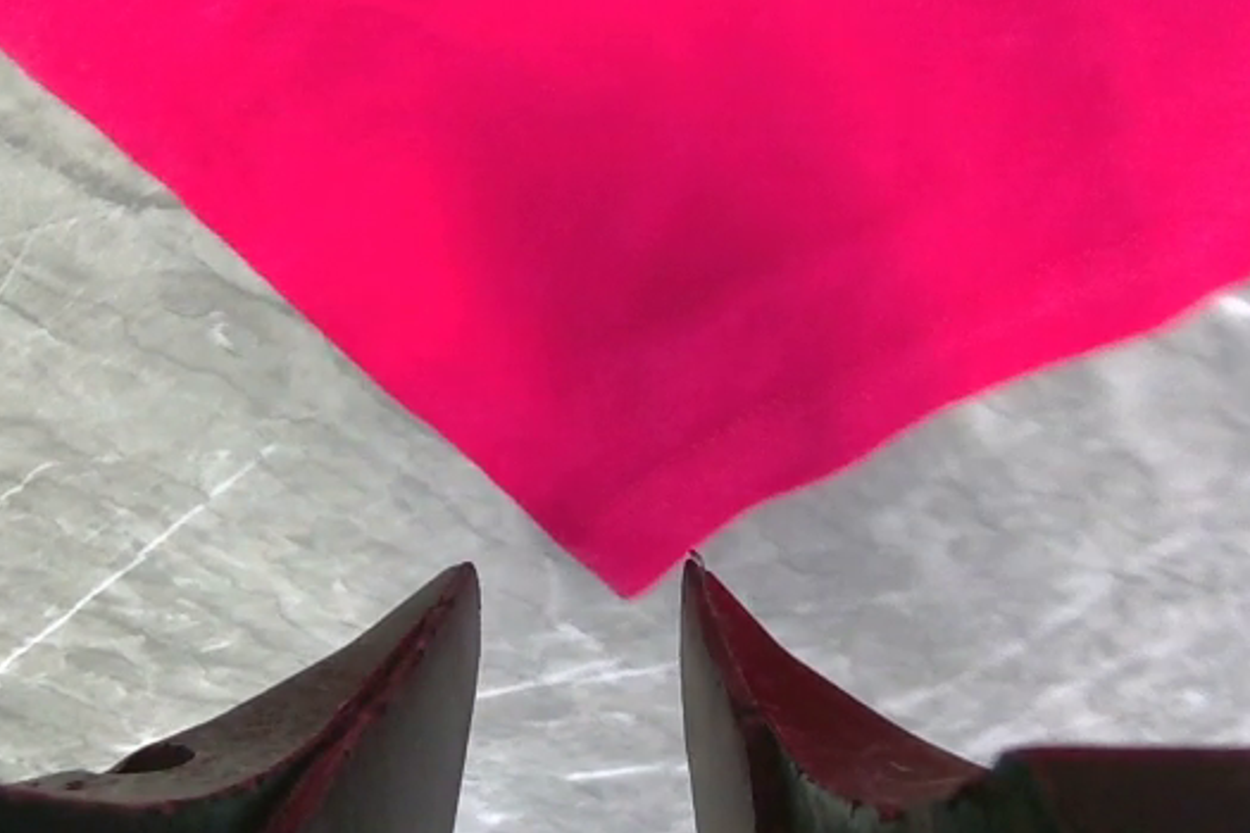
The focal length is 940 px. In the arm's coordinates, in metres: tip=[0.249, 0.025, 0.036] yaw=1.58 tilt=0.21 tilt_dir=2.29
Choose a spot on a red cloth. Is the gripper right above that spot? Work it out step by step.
Red cloth: at (672, 196)
Spot straight below the gripper: (558, 484)
Error right in the image ~ 0.018 m
Error up in the image ~ 0.054 m
Image right, in the arm's axes = (cos(yaw), sin(yaw)) = (cos(1.58), sin(1.58)) = (-0.009, 1.000)
Image up, in the arm's axes = (-sin(yaw), cos(yaw)) = (-1.000, -0.009)
Move = error right * image right + error up * image up = 0.018 * (-0.009, 1.000) + 0.054 * (-1.000, -0.009) = (-0.054, 0.018) m
Target = tip + move = (0.249, 0.025) + (-0.054, 0.018) = (0.195, 0.043) m
Length of the move = sqrt((-0.054)**2 + 0.018**2) = 0.057 m
Lined up (within 0.02 m)? 0.057 >= 0.02, so no
